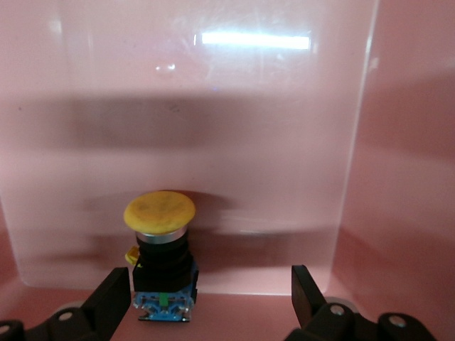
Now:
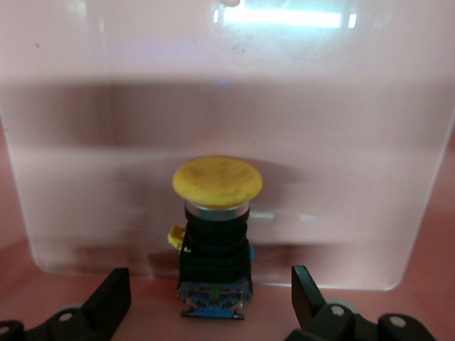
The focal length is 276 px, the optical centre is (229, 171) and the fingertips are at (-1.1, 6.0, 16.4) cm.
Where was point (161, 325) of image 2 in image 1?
[123, 327]
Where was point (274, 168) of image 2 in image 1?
[209, 197]
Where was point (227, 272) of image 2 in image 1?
[171, 283]
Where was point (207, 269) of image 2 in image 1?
[156, 280]
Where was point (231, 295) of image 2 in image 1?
[177, 301]
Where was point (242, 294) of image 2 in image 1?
[186, 301]
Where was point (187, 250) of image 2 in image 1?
[140, 266]
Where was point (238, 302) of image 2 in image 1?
[184, 307]
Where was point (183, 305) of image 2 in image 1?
[140, 311]
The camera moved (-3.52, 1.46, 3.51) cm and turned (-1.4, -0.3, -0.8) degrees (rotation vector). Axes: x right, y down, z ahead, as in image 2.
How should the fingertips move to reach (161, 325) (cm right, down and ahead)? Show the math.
In image 1: (123, 327)
Lens distortion: small
With the camera's turn undone = (123, 327) rotated by (1.4, 0.3, 0.8) degrees = (124, 316)
Parallax in x = 124 − 161 = -37 px
Pixels from centre = 124 − 229 = -105 px
Depth = (focal length × move right − pixels from centre × move ahead) ÷ parallax = (276 × (-3.52) − (-105) × 3.51) ÷ (-37) = (-971.52 − (-368.55)) ÷ (-37) = -602.97 ÷ (-37) = 16.3 cm
Right of the camera = (x − centre x) × depth ÷ focal length = (161 − 229) × 16.3 ÷ 276 = -4.0 cm
Down from the camera = (y − centre y) × depth ÷ focal length = (325 − 171) × 16.3 ÷ 276 = 9.1 cm
Offset = (right, down, depth) − fingertips = (-4.0, 9.1, 16.3) − (-1.1, 6.0, 16.4) = (-2.9, 3.1, -0.1) cm
Between the fingers? no
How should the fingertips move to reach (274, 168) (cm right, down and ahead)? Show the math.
In image 1: (209, 197)
Lens distortion: small
With the camera's turn undone = (209, 197) rotated by (1.4, 0.3, 0.8) degrees = (210, 190)
Parallax in x = 210 − 274 = -64 px
Pixels from centre = 210 − 229 = -19 px
Depth = (focal length × move right − pixels from centre × move ahead) ÷ parallax = (276 × (-3.52) − (-19) × 3.51) ÷ (-64) = (-971.52 − (-66.69)) ÷ (-64) = -904.83 ÷ (-64) = 14.1 cm
Right of the camera = (x − centre x) × depth ÷ focal length = (274 − 229) × 14.1 ÷ 276 = 2.3 cm
Down from the camera = (y − centre y) × depth ÷ focal length = (168 − 171) × 14.1 ÷ 276 = -0.2 cm
Offset = (right, down, depth) − fingertips = (2.3, -0.2, 14.1) − (-1.1, 6.0, 16.4) = (3.4, -6.2, -2.3) cm
Between the fingers? no
